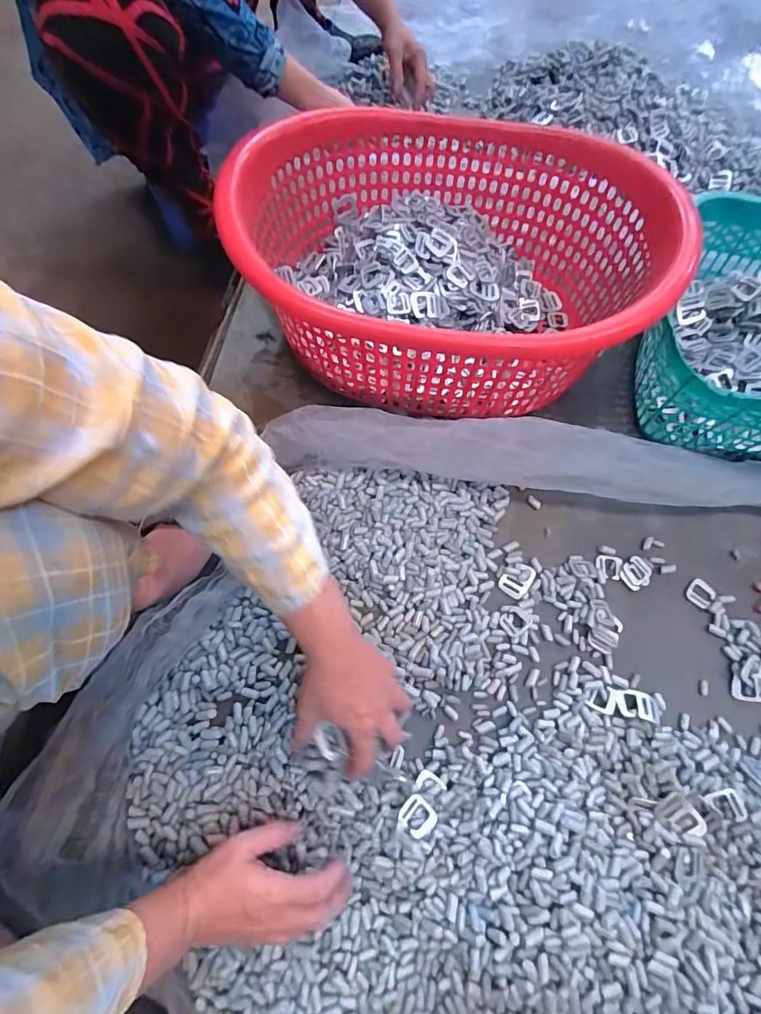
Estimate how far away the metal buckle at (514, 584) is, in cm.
57.7
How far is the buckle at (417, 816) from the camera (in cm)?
45.9
